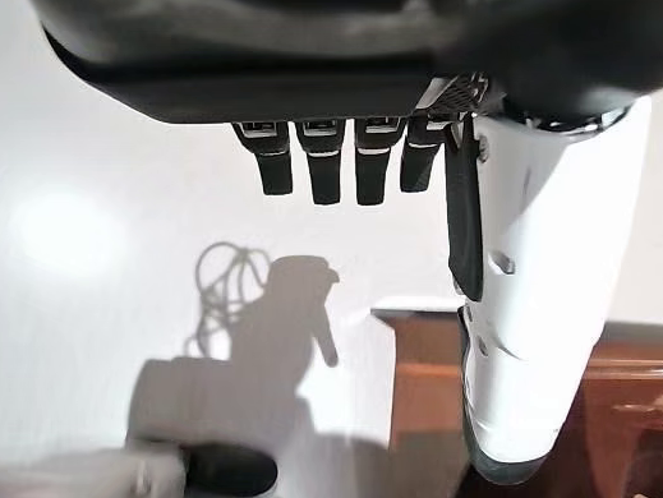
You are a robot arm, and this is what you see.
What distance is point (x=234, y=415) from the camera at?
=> 0.500 meters.
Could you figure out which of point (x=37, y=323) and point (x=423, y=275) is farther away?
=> Point (x=423, y=275) is deeper.
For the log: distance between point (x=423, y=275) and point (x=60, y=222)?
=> Estimated: 0.472 meters.
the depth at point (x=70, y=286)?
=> 0.490 meters from the camera.
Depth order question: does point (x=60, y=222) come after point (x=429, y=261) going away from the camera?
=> no
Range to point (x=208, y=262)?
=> Approximately 0.532 meters.
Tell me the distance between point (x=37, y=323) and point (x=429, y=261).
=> Roughly 0.494 meters in a straight line.
